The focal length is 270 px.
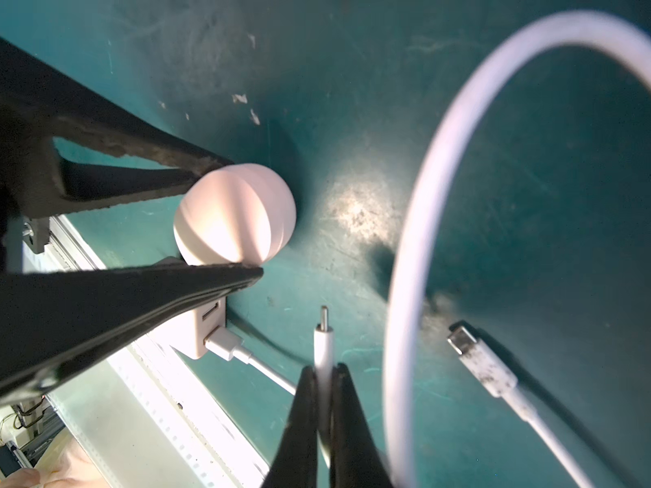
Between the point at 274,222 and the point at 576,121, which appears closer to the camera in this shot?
the point at 576,121

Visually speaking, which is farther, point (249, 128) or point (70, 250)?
point (70, 250)

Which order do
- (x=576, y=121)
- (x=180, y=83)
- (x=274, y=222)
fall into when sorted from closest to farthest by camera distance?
(x=576, y=121) → (x=274, y=222) → (x=180, y=83)

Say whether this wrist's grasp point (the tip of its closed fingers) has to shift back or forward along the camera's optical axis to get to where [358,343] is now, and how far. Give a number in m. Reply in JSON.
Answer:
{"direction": "forward", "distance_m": 0.036}

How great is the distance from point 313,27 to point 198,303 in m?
0.101

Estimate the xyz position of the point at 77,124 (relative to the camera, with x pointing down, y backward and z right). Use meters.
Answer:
(-0.034, -0.079, -0.075)

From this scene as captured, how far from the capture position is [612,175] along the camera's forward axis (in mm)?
73

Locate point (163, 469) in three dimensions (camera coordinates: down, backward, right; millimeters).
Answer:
(258, -348, -200)

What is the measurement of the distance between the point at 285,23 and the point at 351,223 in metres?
0.073

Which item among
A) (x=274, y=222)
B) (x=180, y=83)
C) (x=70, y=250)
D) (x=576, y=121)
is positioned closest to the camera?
(x=576, y=121)

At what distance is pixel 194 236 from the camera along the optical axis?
0.107 meters

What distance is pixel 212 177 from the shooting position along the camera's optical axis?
0.103m

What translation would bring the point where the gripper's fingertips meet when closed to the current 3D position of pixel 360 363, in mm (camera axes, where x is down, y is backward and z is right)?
(9, -40, 19)

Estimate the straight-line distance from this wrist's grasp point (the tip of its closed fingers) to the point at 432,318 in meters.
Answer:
0.050

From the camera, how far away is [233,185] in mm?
101

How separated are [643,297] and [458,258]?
0.048 m

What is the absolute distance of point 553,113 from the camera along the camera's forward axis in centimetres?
7.4

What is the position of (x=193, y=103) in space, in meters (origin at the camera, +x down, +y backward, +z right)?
(-0.063, -0.126, -0.063)

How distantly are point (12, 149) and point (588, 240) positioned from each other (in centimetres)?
17.3

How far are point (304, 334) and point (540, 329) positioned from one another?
100mm

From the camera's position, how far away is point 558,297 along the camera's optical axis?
90mm

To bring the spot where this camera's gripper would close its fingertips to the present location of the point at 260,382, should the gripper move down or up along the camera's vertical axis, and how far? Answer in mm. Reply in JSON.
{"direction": "down", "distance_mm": 40}

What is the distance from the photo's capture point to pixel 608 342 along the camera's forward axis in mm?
89

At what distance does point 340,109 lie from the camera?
0.098 meters

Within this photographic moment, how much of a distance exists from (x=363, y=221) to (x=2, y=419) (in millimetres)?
1032

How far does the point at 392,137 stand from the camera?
9.4 cm

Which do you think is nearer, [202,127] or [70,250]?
[202,127]
